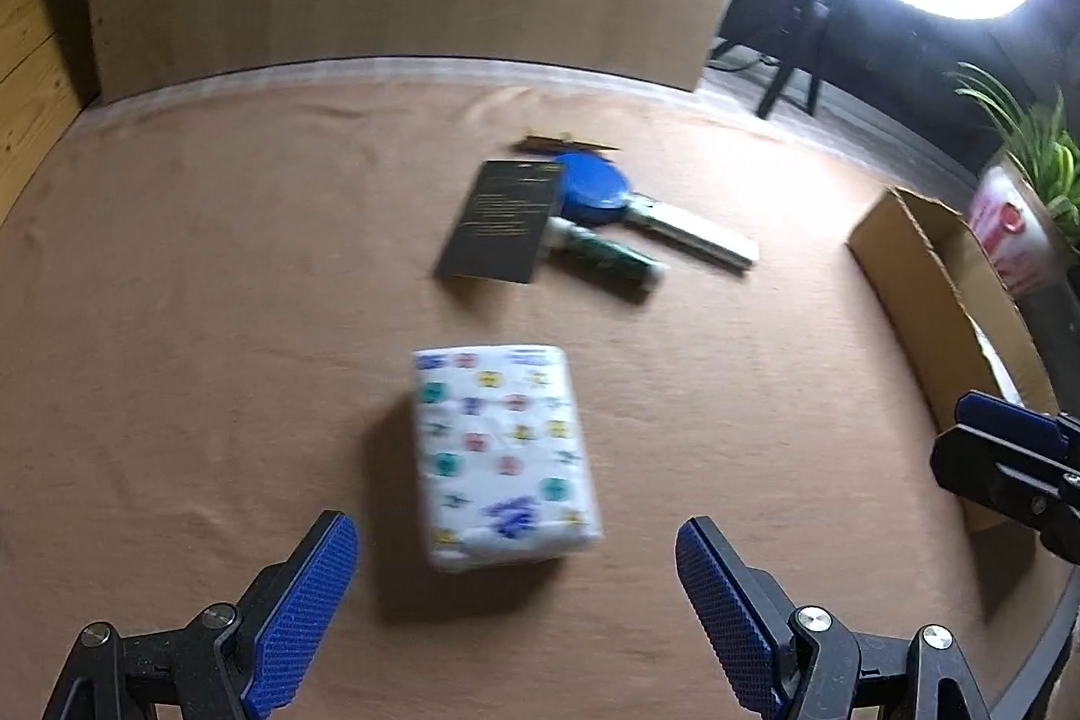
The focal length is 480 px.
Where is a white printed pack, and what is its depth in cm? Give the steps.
Position in the image: (508, 455)
Opposite edges: (492, 345), (517, 561)
Size in pixels = √((517 − 492)² + (561 − 345)²) = 217 px
Actual size ≈ 7.4 cm
Depth = focal length × actual size / size in pixels = 480 × 7.4 / 217 = 16.4 cm
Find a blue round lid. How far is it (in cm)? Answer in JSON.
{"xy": [593, 186], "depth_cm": 24.9}
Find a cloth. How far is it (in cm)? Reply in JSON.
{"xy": [203, 322], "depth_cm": 18.3}
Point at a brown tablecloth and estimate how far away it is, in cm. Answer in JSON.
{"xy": [164, 338], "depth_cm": 17.5}
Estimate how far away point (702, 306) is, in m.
0.24
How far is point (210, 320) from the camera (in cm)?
18.4
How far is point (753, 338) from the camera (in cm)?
23.8
